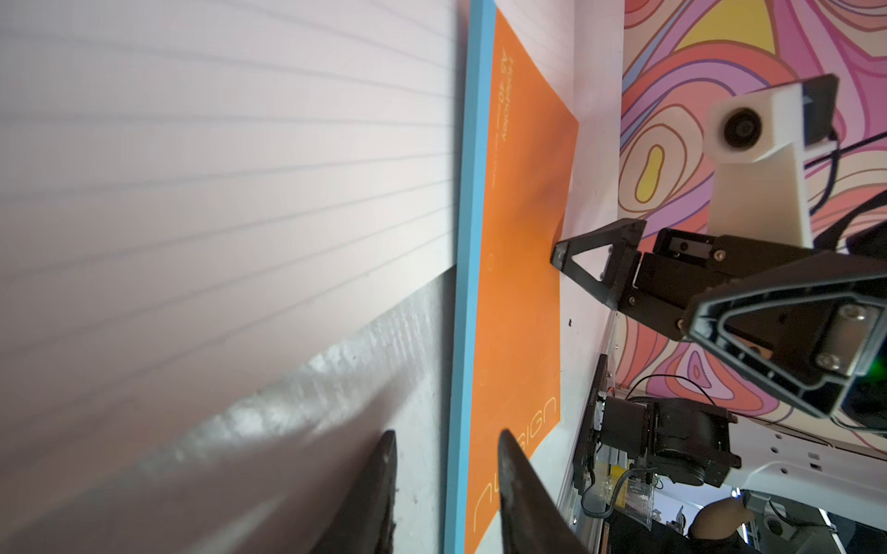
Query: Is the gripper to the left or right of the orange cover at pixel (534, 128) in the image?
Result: left
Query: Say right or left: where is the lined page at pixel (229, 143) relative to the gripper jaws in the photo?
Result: left
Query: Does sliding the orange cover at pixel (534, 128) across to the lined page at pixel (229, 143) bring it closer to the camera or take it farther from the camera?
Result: closer
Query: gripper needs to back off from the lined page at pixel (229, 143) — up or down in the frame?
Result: down
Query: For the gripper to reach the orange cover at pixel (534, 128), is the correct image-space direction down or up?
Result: up
